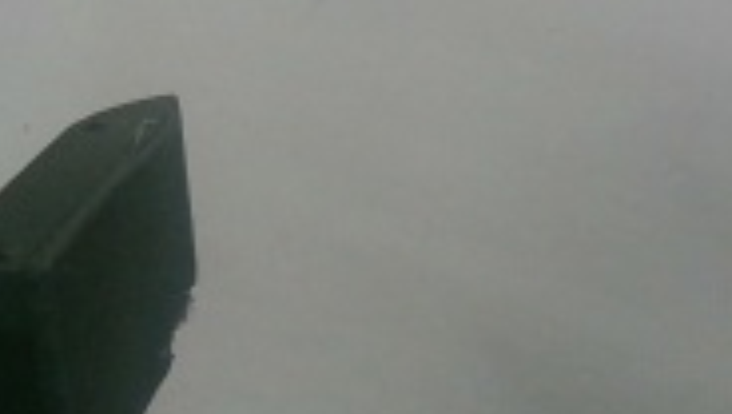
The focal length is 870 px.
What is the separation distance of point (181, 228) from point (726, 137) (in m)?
0.11

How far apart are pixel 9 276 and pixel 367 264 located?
9.1 cm

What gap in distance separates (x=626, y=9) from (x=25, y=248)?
0.467 ft

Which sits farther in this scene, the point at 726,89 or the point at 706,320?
the point at 726,89

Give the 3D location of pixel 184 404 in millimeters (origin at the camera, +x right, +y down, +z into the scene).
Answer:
(-29, 32, 146)

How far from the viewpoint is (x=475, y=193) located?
0.525 feet

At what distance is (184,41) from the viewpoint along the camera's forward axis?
18.3cm

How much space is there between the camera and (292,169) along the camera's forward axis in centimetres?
16.6

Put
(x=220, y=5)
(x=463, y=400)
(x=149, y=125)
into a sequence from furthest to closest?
(x=220, y=5), (x=463, y=400), (x=149, y=125)

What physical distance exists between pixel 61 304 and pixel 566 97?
12.0cm

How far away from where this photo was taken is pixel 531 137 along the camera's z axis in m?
0.17

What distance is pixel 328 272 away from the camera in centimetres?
15.5

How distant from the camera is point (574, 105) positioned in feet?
0.55

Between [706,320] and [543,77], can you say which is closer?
[706,320]

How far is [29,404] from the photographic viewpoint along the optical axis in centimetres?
7.1

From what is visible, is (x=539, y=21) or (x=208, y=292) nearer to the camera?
(x=208, y=292)

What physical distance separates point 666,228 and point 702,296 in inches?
0.54

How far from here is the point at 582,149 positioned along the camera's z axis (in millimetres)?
162

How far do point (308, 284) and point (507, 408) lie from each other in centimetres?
4.0

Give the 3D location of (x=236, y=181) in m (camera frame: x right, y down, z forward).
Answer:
(-0.024, -0.005, 0.165)

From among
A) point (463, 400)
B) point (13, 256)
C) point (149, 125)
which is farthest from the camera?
point (463, 400)

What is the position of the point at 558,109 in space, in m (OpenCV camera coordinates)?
(0.038, -0.019, 0.167)

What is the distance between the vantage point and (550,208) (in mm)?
157
